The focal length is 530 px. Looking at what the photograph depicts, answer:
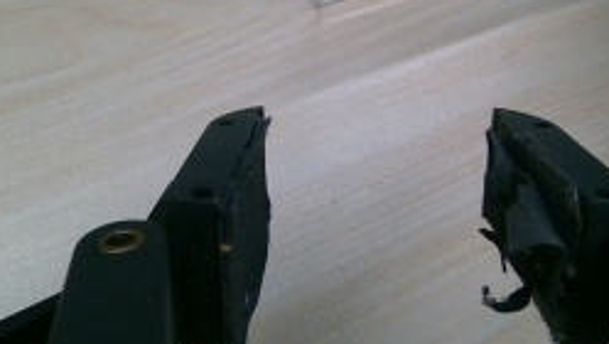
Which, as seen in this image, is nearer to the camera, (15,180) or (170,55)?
(15,180)

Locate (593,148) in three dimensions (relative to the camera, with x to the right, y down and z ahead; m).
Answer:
(0.096, -0.008, 0.171)

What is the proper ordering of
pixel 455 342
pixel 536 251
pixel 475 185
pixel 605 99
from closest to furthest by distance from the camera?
pixel 536 251 < pixel 455 342 < pixel 475 185 < pixel 605 99

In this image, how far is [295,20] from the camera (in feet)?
0.615

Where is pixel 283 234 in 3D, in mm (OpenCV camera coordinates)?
(-5, 17, 149)

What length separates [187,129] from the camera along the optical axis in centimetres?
16.3

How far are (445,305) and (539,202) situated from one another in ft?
0.220

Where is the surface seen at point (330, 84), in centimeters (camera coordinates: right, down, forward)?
(0.9, -2.9, 17.5)

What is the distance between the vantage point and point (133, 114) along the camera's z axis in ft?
0.539

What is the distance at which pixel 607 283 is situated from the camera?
2.96 inches

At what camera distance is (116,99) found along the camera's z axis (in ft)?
0.546

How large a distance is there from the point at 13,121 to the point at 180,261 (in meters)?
0.110

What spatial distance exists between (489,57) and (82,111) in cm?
13.8

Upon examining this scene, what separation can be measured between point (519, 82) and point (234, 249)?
0.462 ft

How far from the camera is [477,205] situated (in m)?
0.158

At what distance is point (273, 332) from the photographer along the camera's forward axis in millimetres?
137

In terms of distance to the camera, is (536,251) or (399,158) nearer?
(536,251)

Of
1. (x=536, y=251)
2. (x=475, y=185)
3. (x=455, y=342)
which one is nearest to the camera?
(x=536, y=251)

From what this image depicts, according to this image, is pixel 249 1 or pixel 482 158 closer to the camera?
pixel 482 158

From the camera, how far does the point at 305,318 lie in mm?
139

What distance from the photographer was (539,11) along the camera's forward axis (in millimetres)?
200

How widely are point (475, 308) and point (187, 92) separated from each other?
0.106 meters
